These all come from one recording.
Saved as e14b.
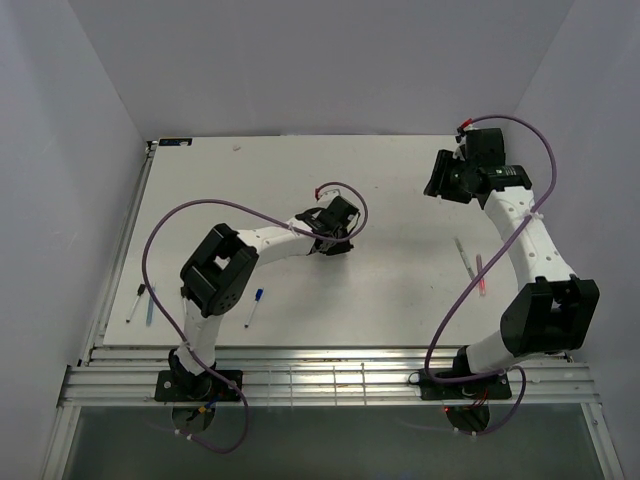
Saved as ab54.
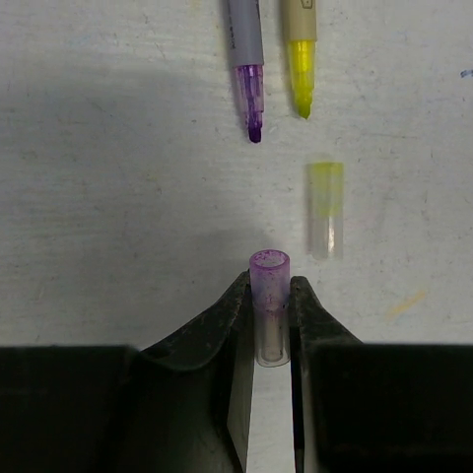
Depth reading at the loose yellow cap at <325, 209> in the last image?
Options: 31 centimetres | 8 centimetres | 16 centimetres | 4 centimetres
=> 16 centimetres
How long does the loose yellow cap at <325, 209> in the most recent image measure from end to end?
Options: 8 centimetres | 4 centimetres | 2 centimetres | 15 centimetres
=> 4 centimetres
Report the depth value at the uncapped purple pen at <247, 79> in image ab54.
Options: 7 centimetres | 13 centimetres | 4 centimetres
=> 13 centimetres
